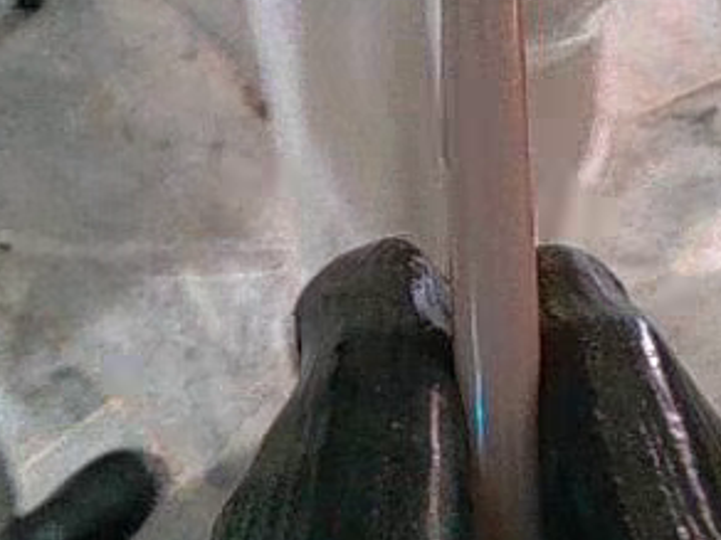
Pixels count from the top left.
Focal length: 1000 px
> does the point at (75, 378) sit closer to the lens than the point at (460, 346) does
Nope
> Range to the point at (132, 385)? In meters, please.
0.845 m
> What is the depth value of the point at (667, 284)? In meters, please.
0.863 m
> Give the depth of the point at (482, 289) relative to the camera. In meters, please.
0.076 m
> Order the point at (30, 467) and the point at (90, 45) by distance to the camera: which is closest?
The point at (30, 467)
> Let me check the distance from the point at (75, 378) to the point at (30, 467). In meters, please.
0.078 m
